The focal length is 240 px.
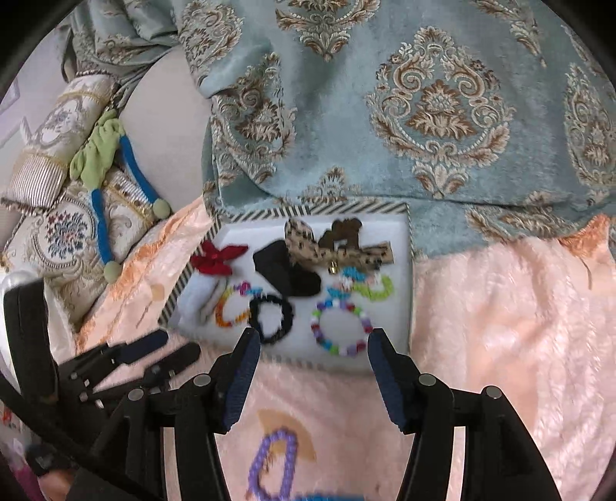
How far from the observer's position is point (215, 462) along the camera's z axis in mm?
43

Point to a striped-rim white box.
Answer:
[409,247]

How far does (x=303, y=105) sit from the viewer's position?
301 mm

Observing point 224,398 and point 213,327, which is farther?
point 213,327

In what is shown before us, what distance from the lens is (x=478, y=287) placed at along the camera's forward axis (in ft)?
0.74

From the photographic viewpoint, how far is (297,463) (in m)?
0.17

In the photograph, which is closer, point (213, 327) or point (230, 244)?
point (213, 327)

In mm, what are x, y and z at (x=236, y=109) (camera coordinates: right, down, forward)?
(-131, -292, 335)

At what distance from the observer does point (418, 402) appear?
0.218 ft

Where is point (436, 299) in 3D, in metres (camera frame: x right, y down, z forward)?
(0.132, 0.027, 0.224)

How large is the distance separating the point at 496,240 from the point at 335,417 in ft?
0.92

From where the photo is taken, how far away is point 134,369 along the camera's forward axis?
26.0cm

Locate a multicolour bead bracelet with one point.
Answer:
(341, 328)

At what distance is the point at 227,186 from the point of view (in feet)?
1.42

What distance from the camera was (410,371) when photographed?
79 mm

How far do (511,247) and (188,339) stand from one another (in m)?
0.46

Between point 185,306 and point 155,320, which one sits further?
point 155,320

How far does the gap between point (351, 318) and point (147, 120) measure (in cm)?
76.5

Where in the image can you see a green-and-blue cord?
[102,166]

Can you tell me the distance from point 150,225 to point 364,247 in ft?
2.51

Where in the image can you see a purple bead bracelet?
[273,466]

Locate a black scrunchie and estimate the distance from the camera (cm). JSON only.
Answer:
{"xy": [270, 318], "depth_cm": 28.4}
